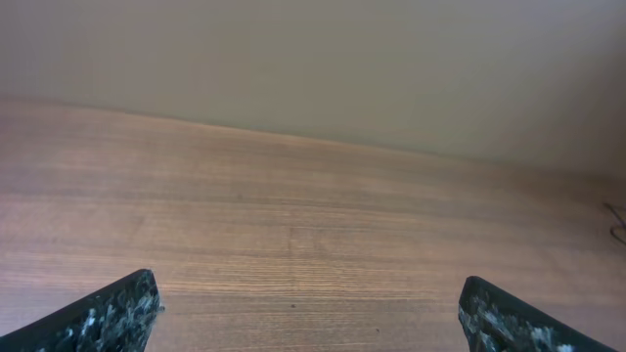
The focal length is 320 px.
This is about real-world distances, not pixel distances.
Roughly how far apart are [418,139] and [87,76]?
641mm

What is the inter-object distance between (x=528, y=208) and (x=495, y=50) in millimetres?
310

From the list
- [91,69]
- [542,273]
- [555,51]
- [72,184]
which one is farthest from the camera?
[555,51]

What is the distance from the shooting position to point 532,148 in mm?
751

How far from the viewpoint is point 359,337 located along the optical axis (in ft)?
0.912

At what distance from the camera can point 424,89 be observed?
63.6 cm

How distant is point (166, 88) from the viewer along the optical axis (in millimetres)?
565

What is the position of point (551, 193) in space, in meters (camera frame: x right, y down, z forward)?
(0.498, 0.034, 0.659)

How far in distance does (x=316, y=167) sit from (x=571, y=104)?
61.3 centimetres

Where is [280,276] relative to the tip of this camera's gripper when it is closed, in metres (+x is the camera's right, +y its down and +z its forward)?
(-0.033, 0.066, 0.224)

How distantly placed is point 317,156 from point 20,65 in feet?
1.673

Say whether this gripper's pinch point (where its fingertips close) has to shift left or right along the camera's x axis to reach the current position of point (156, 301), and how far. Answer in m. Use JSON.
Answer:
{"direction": "left", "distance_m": 0.047}

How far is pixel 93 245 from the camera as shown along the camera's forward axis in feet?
0.989

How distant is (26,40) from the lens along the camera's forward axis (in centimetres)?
49.6

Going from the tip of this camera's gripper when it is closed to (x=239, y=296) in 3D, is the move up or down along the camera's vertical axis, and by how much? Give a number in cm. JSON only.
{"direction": "down", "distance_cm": 7.5}

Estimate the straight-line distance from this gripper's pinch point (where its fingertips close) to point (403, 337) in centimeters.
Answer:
23.7

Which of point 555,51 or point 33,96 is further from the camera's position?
point 555,51

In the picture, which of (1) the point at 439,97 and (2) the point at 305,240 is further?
(1) the point at 439,97

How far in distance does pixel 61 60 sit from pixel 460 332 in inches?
27.12

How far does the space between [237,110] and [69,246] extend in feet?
1.228

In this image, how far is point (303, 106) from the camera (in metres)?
0.620

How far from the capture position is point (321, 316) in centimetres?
28.8

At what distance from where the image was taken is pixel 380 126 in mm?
665

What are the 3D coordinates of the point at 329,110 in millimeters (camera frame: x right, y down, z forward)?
(30, -131, 632)

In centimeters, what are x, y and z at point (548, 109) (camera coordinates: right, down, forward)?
(52.3, -15.2, 70.1)

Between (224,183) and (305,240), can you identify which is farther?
(224,183)

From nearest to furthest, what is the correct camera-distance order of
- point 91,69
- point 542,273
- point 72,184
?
point 72,184
point 542,273
point 91,69
